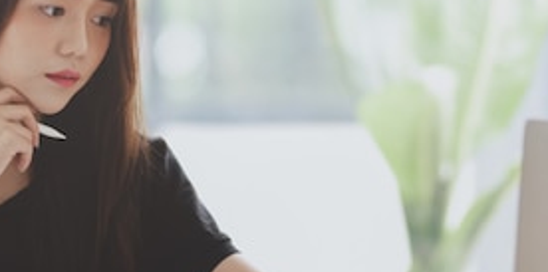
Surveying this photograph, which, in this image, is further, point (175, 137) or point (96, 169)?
point (175, 137)

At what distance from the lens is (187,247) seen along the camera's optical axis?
8.30ft

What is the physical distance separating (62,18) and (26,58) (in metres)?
0.09

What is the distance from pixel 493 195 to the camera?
418 cm

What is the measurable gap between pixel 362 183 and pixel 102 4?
202 cm

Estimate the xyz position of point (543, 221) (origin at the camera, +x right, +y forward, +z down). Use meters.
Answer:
(0.33, 1.84, 0.10)

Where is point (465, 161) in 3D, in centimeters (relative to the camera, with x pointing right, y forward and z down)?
(53, 419, 7)

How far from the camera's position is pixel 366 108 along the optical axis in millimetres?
4129

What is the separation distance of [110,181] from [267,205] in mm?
1860

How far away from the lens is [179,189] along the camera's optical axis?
8.44 ft

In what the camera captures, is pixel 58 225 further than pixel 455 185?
No

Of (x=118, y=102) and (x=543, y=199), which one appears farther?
(x=118, y=102)

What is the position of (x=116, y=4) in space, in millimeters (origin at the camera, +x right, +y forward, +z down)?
(-266, 2501, -221)

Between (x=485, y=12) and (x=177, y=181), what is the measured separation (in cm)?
178

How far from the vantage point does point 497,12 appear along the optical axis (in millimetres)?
4132

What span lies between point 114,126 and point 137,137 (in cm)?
5

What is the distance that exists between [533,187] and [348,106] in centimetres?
253

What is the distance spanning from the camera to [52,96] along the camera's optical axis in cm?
248

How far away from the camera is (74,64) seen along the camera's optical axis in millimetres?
2473

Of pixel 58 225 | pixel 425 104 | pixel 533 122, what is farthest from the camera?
pixel 425 104

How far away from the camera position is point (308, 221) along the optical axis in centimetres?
439

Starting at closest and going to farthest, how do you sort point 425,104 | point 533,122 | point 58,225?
point 533,122
point 58,225
point 425,104

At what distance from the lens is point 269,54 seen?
4371 mm
